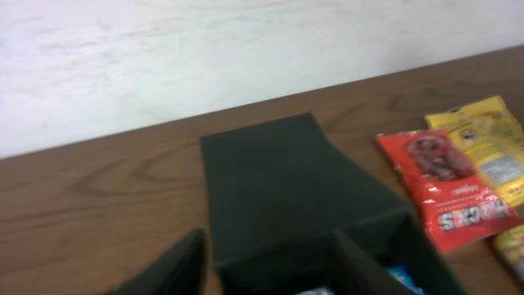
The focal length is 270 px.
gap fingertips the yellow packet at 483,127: 43.8 cm
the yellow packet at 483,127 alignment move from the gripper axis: 32.1 cm right, 7.0 cm down
